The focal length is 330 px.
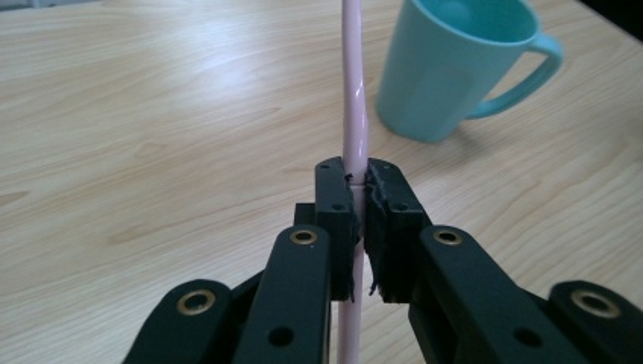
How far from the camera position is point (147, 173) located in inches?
8.59

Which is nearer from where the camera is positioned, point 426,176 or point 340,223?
point 340,223

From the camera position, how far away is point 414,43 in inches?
8.31

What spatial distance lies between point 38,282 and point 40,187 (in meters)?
0.062

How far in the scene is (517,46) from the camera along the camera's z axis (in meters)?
0.190

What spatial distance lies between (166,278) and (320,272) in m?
0.155

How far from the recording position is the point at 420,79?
0.225 meters

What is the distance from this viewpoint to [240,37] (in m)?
0.313

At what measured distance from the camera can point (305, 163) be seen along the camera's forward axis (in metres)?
0.244

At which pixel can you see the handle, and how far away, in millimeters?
(352, 114), 101 millimeters

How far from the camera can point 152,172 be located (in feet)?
0.719

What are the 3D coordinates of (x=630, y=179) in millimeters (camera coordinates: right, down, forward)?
(283, -2, 300)

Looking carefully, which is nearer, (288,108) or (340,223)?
(340,223)

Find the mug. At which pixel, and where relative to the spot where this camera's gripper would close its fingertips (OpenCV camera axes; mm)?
(455, 69), offset (75, -74, 97)

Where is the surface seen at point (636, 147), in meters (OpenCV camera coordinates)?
(0.314, -0.034, 0.327)

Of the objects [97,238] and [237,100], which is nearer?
[97,238]

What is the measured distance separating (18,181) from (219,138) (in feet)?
0.402

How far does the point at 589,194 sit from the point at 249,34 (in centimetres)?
33.8

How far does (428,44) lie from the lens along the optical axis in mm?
204
